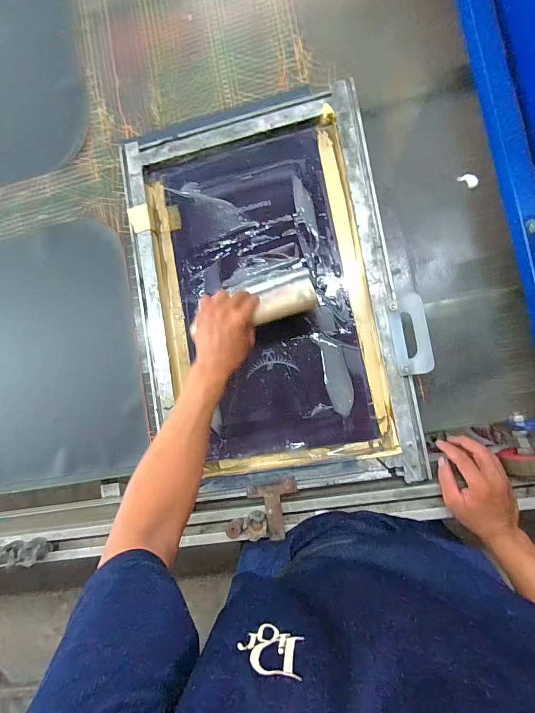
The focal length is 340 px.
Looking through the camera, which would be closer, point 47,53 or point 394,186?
point 394,186

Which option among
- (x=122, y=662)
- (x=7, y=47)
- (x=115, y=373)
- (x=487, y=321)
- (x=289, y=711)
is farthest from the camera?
(x=7, y=47)

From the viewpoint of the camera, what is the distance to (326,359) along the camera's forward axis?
573 millimetres

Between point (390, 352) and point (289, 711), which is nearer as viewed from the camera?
point (289, 711)

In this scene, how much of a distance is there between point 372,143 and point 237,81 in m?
0.28

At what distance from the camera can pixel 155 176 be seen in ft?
2.06

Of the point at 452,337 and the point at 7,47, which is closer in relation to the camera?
the point at 452,337

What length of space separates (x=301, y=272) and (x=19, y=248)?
564 mm

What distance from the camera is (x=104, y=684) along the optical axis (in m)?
0.20

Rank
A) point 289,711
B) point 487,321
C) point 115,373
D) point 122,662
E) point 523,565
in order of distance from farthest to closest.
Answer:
point 115,373
point 487,321
point 523,565
point 122,662
point 289,711

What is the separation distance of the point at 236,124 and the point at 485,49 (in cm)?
37.6

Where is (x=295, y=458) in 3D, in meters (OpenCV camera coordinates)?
(0.046, 0.169, 0.568)

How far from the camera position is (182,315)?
2.077 feet

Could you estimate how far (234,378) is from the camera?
59.3 centimetres

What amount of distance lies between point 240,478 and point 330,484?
14.6 cm

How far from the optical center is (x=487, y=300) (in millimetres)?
524

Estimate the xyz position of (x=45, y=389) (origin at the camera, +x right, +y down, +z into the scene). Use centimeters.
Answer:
(-43.2, 6.5, 66.6)

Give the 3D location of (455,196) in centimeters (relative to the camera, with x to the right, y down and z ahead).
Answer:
(30.3, -25.7, 55.0)

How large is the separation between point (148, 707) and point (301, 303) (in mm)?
417

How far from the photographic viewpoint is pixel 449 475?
1.613ft

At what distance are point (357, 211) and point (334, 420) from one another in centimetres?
34.3

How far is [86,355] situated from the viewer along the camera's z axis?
654 millimetres

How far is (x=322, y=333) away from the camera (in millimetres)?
577
